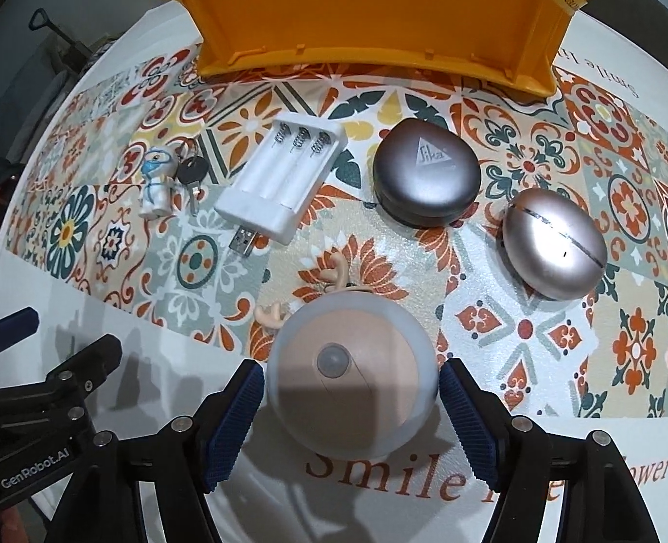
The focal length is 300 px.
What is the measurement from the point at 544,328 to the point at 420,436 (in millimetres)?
83

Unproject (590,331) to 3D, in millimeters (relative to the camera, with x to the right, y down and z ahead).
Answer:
(141, 31, 118)

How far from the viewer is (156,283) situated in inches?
6.50

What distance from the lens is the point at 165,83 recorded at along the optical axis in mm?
233

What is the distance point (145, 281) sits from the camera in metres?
0.167

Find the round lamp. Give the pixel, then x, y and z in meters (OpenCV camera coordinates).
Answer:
[352,380], at (0.006, 0.039, 0.102)

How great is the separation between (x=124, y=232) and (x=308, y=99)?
163 mm

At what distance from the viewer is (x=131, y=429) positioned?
143mm

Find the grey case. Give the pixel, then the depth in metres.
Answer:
[427, 178], 0.126 metres

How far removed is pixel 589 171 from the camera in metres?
0.142

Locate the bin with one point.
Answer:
(371, 15)

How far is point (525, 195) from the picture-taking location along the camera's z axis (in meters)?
0.121

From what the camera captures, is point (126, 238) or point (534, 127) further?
point (126, 238)

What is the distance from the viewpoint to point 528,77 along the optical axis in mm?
149

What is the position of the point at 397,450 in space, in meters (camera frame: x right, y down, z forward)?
(0.029, 0.084, 0.121)

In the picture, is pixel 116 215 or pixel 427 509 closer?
pixel 427 509

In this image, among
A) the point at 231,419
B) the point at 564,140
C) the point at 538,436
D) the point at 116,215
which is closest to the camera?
the point at 538,436

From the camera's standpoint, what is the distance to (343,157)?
0.167m

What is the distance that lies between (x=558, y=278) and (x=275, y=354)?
0.423 feet

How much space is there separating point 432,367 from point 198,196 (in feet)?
0.548
